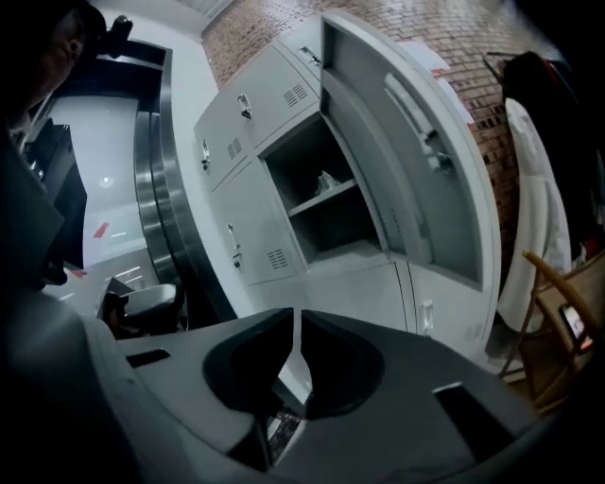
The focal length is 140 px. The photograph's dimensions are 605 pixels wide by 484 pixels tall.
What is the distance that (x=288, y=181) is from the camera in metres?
0.632

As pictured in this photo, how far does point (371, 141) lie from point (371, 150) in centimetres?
1.9

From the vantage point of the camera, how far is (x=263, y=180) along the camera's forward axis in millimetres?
447

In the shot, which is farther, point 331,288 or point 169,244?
point 169,244

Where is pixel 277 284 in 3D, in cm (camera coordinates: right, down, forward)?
(-9.3, 16.6, 52.7)

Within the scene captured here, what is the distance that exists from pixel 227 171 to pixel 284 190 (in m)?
0.248

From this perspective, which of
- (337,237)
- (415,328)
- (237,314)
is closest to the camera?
(415,328)

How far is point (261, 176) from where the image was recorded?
1.467 feet

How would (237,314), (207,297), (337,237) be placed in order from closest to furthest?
(207,297) → (237,314) → (337,237)

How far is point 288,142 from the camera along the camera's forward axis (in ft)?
1.367

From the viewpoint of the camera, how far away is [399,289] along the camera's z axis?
13.55 inches

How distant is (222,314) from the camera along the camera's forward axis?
50.4 cm

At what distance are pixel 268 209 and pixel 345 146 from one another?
0.978 ft

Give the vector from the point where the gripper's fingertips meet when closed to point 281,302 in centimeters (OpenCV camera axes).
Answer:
(-7.5, 19.3, 43.6)

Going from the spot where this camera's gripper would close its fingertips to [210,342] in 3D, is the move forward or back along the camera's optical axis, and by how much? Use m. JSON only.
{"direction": "back", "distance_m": 0.056}

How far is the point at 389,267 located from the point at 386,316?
6.62 inches

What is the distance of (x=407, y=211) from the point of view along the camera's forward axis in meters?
0.198

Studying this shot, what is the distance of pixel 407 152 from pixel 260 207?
0.437 m

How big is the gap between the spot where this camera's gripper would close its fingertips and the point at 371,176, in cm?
31.4

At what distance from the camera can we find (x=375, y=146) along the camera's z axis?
0.203m

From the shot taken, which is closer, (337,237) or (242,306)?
(242,306)

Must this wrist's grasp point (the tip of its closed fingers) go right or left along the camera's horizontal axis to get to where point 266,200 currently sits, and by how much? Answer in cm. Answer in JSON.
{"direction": "left", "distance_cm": 11.3}

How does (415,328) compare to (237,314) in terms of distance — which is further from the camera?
(237,314)

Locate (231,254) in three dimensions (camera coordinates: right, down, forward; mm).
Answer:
(-323, 64, 612)

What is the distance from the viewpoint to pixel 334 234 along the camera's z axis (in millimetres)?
790

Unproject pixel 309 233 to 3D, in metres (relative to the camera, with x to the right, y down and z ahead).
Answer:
(0.036, -0.035, 0.655)

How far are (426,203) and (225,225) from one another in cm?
66.4
